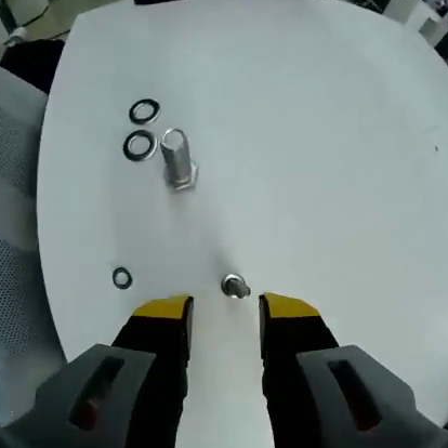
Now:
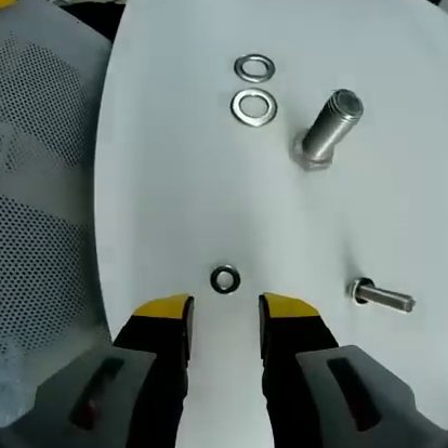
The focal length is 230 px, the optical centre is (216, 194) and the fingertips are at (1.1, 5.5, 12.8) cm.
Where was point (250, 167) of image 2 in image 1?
[135, 193]
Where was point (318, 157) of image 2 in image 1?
[181, 179]
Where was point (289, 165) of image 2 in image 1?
[163, 188]
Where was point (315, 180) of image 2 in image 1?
[184, 197]
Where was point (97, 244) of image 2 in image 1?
[43, 267]
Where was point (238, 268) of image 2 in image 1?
[129, 268]
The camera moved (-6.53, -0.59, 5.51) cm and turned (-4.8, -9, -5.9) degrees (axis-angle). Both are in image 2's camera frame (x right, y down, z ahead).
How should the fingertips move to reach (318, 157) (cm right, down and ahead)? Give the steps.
In image 1: (181, 179)
Lens distortion: too large to triangulate
Depth ~ 13.9 cm
Right of the camera ~ 6.7 cm
Down from the camera ~ -2.5 cm
From the fingertips = (right, down, depth) - fingertips = (6.7, -2.5, 13.9) - (1.1, 5.5, 12.8) = (5.6, -8.0, 1.1) cm
Between the fingers? no
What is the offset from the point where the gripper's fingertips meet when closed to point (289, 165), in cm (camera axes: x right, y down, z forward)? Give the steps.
In image 1: (163, 188)
Lens distortion: small
Without the rotation = (163, 188) rotated by (4.8, 9, 5.9) degrees = (202, 165)
Parallax in x = 202 - 289 = -87 px
Pixels from centre = 202 - 216 = -14 px
Depth = (focal length * move right - pixels from centre * move ahead) / parallax = (230 * (-6.53) - (-14) * 5.51) / (-87) = (-1501.9 - (-77.14)) / (-87) = -1424.76 / (-87) = 16.4 cm
Right of the camera ~ 5.4 cm
Down from the camera ~ -2.2 cm
From the fingertips = (right, down, depth) - fingertips = (5.4, -2.2, 16.4) - (1.1, 5.5, 12.8) = (4.3, -7.7, 3.6) cm
Between the fingers? no
